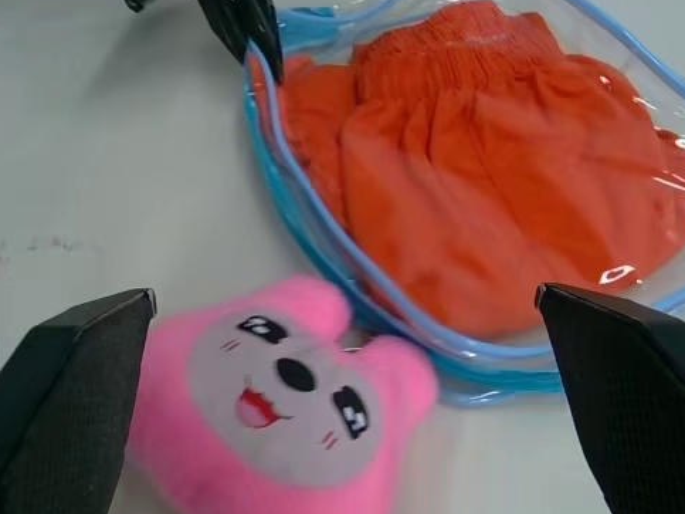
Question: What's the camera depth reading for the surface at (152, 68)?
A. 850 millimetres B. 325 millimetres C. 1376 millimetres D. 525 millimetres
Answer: B

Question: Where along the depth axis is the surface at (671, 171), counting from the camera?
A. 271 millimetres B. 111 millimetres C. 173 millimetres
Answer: A

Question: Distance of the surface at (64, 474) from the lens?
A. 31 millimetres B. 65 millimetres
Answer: B

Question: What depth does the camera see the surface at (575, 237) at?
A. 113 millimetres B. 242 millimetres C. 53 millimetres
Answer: B

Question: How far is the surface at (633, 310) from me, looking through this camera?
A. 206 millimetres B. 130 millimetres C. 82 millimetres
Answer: C

